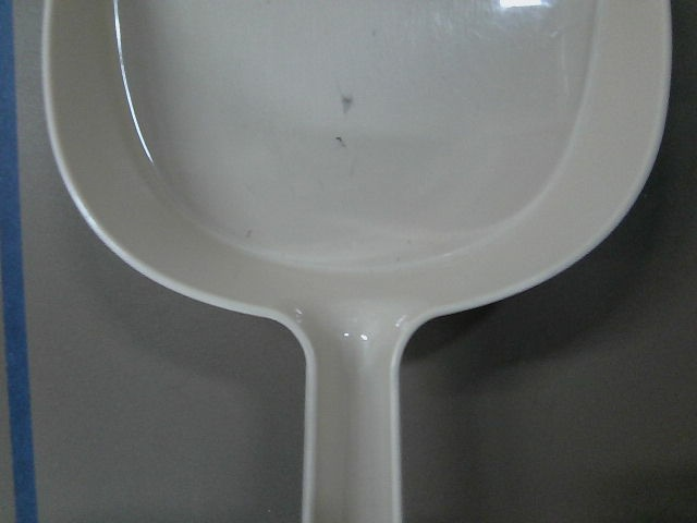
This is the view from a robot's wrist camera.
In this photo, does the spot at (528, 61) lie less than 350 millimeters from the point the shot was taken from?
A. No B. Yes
B.
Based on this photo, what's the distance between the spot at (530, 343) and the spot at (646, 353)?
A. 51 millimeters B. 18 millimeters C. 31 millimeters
A.
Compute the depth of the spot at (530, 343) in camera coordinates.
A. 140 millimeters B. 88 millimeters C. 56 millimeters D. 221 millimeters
D.
